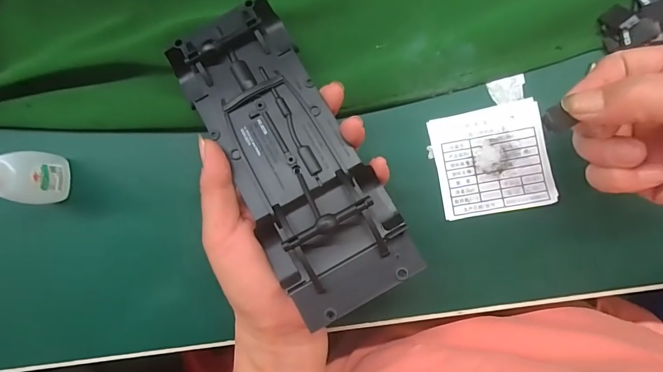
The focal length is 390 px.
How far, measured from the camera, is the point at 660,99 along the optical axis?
16.7 cm

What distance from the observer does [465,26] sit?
25.9cm

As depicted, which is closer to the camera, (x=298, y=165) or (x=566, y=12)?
(x=298, y=165)

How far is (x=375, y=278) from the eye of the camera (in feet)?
0.707

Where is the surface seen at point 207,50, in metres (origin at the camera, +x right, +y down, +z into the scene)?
(-0.073, -0.080, 0.232)

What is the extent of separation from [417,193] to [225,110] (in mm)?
135

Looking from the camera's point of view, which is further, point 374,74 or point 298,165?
point 374,74

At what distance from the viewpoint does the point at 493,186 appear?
0.862 feet

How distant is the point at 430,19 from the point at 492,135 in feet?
0.288

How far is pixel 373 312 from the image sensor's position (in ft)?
0.851

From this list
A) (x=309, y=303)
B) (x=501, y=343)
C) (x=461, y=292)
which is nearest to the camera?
(x=309, y=303)

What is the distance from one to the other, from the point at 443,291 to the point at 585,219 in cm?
10.3

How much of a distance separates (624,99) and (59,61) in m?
0.329

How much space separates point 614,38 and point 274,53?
21.4cm

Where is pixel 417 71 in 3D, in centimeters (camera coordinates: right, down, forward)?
(5.6, -7.4, 25.7)

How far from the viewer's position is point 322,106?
0.231m

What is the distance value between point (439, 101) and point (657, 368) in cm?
17.9

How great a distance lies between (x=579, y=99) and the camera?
190mm

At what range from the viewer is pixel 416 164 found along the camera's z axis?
266 mm

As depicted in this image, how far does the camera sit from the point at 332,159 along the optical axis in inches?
8.83

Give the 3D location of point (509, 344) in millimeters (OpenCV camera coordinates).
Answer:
(104, 93, 233)

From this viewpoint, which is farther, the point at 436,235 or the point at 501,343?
the point at 436,235

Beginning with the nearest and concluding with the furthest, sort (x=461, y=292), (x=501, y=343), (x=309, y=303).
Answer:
(x=309, y=303), (x=501, y=343), (x=461, y=292)
